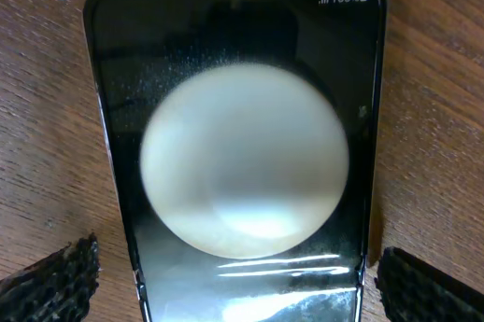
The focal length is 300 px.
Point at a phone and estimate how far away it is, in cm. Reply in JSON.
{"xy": [169, 33], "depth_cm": 7.6}
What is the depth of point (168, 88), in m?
0.079
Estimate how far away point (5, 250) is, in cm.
9.7
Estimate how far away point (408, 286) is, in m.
0.084
